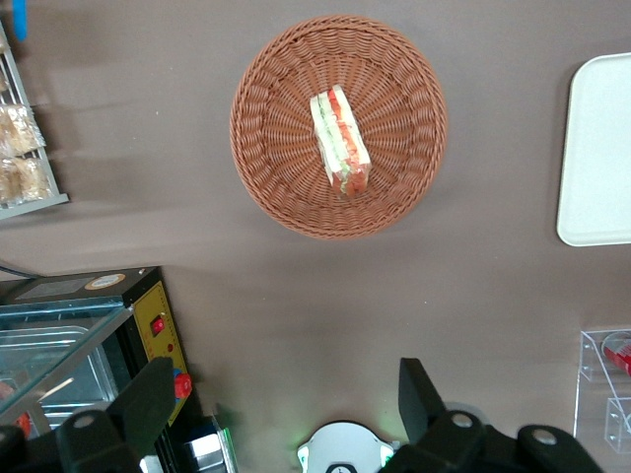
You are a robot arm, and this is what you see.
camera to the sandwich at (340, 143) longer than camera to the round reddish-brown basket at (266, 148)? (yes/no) no
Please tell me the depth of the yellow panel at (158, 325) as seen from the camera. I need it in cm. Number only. 62.9
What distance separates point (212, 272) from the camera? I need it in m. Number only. 0.656
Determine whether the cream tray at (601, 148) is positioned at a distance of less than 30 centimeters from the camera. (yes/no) no
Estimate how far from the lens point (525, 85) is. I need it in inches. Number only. 20.6
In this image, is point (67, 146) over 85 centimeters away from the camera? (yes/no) no
